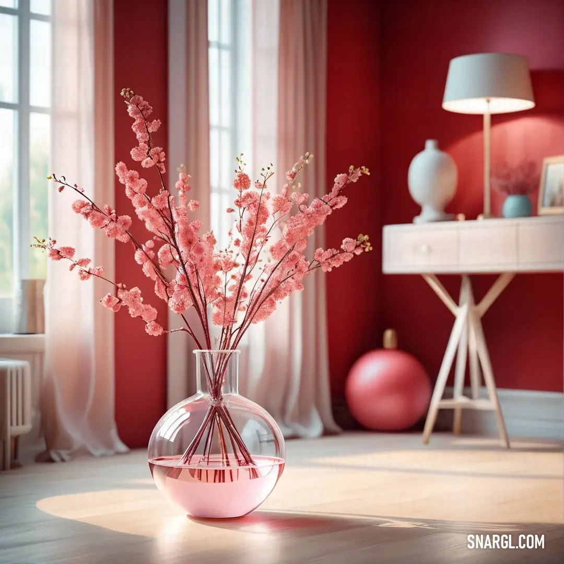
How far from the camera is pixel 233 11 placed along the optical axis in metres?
4.68

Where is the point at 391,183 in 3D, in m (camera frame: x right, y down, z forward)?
(0.62, -0.56, 5.34)

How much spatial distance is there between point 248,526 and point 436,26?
3.43 meters

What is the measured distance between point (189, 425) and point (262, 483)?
25 cm

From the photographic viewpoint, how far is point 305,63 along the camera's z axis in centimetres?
488

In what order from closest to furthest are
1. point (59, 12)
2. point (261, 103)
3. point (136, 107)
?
1. point (136, 107)
2. point (59, 12)
3. point (261, 103)

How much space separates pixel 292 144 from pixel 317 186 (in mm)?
269

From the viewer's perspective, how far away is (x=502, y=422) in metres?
4.33

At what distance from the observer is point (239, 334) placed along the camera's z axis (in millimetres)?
2510

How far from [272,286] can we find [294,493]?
94cm

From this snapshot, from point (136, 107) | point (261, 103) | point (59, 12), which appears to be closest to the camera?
point (136, 107)

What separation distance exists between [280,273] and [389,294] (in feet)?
9.60

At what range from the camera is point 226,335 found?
252cm

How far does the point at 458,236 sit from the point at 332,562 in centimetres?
247

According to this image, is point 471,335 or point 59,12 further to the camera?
point 471,335

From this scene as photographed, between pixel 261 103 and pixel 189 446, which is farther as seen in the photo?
pixel 261 103

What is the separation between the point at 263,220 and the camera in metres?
2.48

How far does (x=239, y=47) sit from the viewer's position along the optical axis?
468 centimetres

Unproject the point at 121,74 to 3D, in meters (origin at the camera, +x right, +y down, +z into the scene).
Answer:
(-0.72, -0.93, 4.19)

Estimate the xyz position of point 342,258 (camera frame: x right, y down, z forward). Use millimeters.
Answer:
(158, -61, 2461)

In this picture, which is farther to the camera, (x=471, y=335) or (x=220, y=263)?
(x=471, y=335)

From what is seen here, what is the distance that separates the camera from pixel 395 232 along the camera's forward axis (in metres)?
4.62

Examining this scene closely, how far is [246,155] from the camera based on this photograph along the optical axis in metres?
4.66
